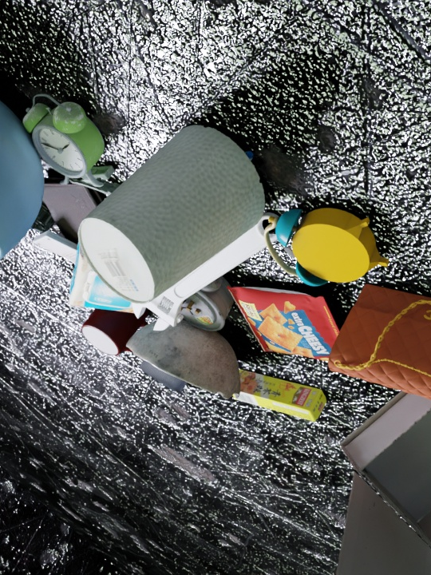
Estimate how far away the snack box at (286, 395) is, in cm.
110.0
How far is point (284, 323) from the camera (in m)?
0.911
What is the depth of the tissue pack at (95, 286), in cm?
101.6
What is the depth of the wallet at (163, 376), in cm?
126.2
